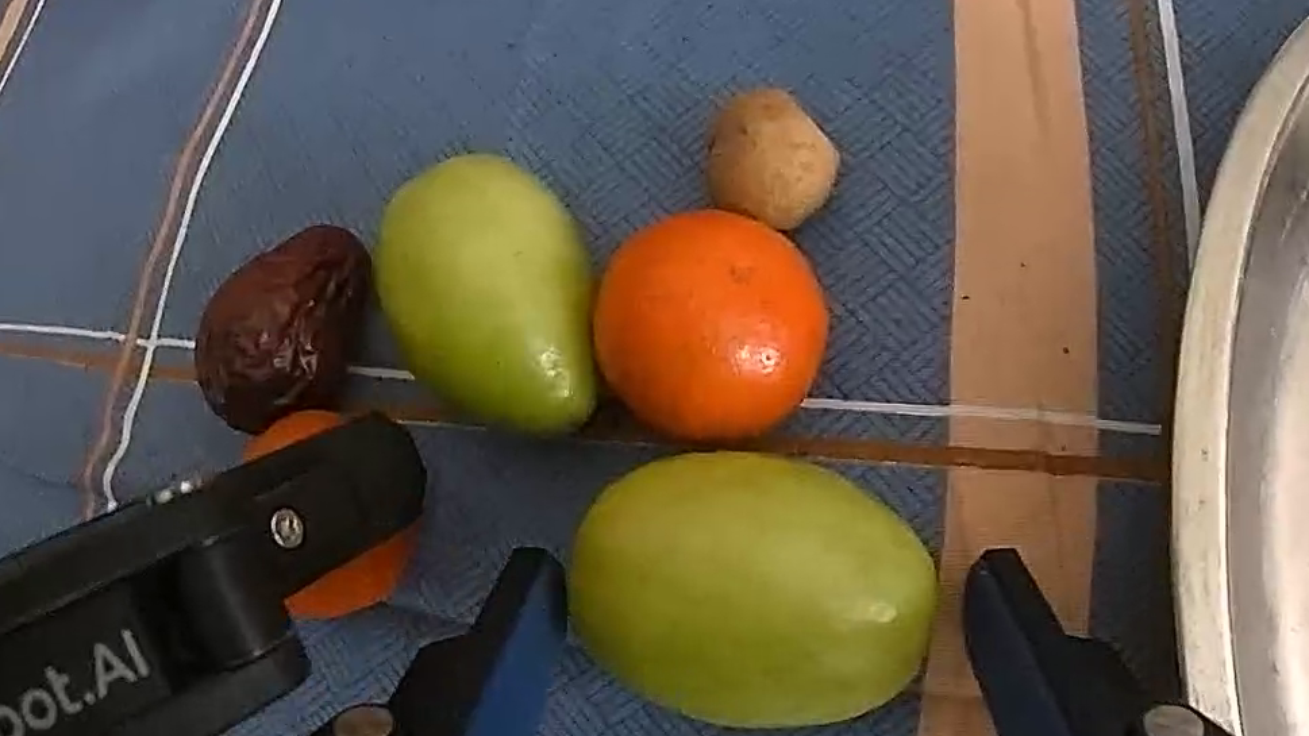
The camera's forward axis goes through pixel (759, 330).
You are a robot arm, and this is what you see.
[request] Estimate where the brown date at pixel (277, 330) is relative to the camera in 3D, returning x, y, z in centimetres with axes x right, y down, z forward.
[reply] (-8.8, -0.4, 13.4)
